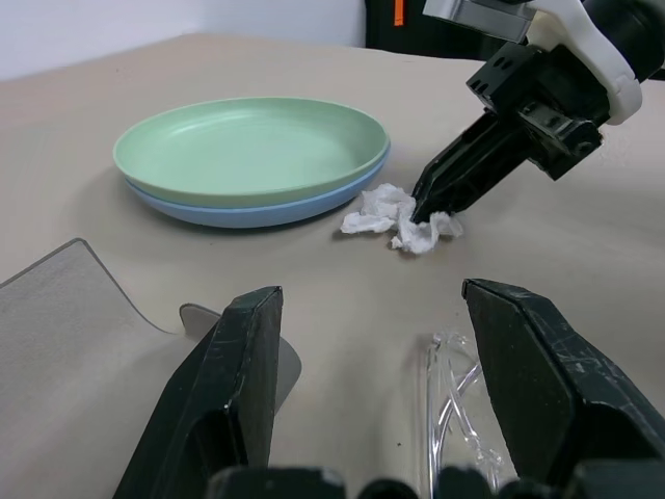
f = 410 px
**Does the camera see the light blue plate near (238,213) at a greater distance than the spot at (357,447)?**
Yes

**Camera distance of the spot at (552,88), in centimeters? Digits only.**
18.0

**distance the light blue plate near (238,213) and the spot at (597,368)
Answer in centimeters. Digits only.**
19.3

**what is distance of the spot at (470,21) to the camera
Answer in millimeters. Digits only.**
176

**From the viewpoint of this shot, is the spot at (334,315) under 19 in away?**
Yes

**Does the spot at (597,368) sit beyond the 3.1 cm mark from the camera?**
Yes

